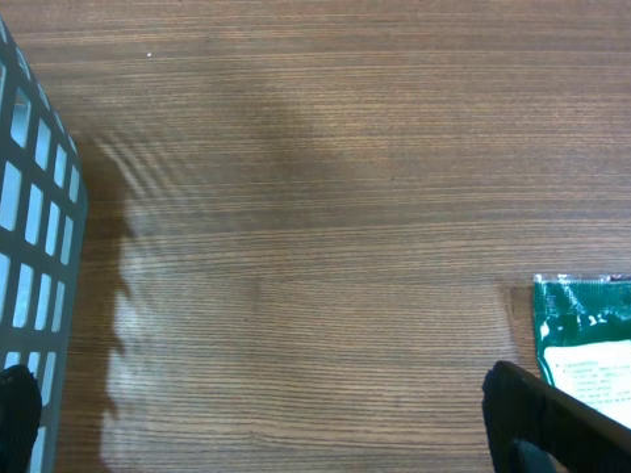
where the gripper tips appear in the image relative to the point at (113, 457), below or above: above
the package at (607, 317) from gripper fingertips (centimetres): 28.6
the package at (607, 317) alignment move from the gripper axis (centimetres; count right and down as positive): (22.3, 9.4)
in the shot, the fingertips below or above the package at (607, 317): below
